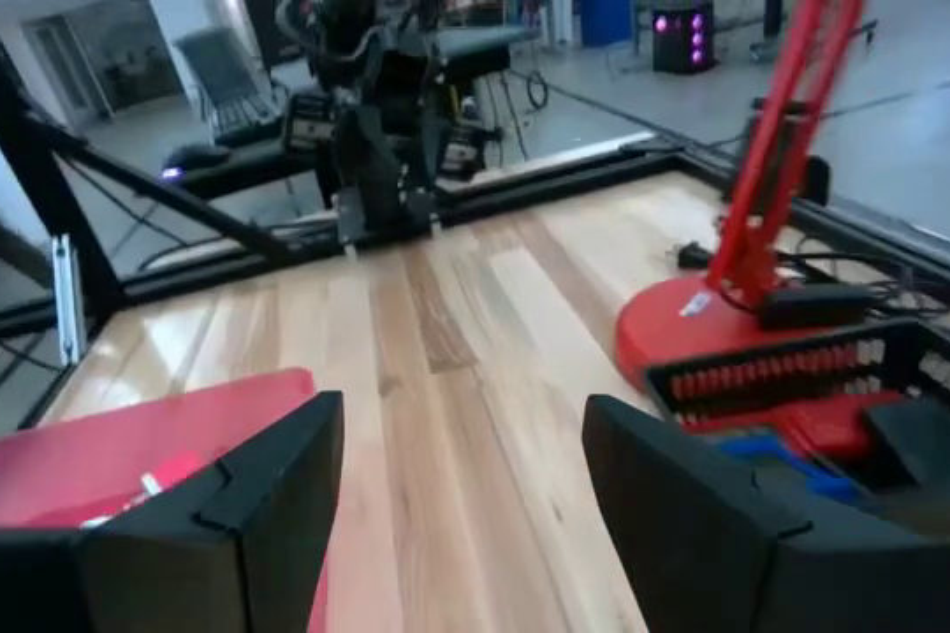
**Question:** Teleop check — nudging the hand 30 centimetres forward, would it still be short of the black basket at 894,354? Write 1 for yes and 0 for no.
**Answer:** 0

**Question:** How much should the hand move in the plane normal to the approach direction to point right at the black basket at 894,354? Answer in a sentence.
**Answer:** The sideways and vertical offset from the gripper's axis to the black basket at 894,354 is 25.9 centimetres to the right and 7.4 centimetres down.

